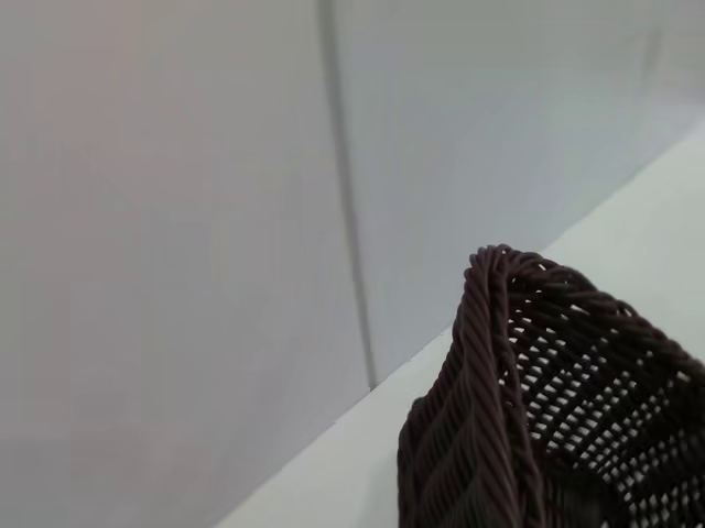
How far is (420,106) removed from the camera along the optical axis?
443 millimetres

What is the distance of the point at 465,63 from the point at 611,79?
264 mm

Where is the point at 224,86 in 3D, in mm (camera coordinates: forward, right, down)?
(334, -60, -90)

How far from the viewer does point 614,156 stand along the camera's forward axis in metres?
0.736

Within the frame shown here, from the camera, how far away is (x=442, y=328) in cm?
59.6

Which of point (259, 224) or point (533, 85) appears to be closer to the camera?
point (259, 224)

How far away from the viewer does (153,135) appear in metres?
0.319

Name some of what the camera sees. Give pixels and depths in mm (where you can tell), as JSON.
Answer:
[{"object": "basket", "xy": [496, 364]}, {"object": "grey panelled wall", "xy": [166, 220], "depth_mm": 342}]

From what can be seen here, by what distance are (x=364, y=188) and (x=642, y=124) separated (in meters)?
0.463

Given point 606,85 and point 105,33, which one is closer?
point 105,33

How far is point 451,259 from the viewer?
1.829 ft

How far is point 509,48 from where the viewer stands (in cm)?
48.9

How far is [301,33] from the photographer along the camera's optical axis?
35.2 centimetres

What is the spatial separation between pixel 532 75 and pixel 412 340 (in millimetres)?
234

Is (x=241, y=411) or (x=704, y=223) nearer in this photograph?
(x=241, y=411)

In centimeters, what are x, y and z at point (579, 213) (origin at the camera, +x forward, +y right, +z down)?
(73.7, 25.6, -5.8)

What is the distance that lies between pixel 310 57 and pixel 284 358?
0.198 metres

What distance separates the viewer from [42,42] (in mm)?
274
